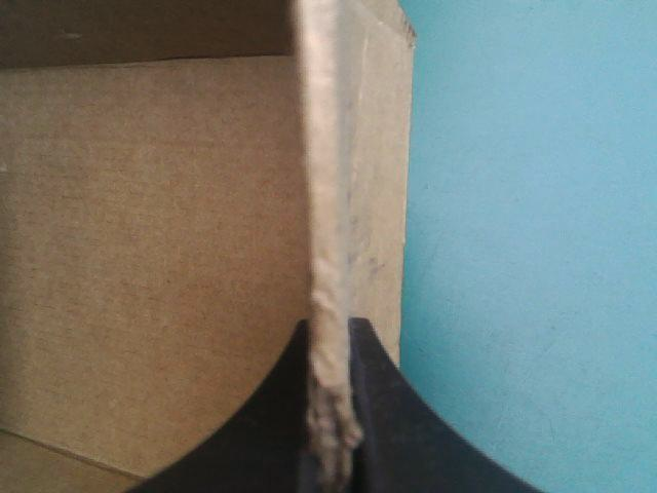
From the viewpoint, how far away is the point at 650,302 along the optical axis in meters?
0.291

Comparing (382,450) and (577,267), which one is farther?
(577,267)

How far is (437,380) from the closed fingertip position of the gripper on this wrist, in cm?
20.2

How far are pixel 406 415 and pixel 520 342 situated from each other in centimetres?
24.5

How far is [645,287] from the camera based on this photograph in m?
0.293

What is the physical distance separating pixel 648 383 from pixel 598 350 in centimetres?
2.9

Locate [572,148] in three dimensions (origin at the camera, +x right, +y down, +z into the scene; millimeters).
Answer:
(152, -46, 318)

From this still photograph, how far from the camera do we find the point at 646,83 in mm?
318

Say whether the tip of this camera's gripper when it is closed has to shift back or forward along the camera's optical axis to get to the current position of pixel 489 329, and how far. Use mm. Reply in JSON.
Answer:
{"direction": "forward", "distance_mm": 182}

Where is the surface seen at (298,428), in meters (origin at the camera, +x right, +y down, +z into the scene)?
(-0.004, 0.030, 0.075)

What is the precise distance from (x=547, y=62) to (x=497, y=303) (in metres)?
0.160

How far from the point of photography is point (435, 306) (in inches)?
12.30

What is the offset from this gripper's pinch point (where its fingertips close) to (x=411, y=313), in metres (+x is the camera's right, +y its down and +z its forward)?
(0.050, 0.024, 0.192)

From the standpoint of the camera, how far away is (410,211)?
329 millimetres

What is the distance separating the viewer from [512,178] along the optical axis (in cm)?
32.1

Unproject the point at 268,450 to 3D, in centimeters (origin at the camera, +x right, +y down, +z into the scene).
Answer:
(-0.8, 3.0, 6.8)

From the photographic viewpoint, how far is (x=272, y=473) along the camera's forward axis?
62 mm

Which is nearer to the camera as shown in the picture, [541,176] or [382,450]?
[382,450]

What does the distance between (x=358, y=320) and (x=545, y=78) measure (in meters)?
0.277

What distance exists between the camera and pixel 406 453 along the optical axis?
0.069 m

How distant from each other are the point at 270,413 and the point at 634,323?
0.281m

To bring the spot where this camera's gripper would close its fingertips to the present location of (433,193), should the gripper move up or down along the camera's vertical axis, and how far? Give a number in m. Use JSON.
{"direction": "up", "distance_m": 0.051}

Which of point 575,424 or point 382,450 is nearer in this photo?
point 382,450

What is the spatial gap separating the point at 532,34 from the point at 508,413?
0.788 ft

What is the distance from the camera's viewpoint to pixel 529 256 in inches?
12.15
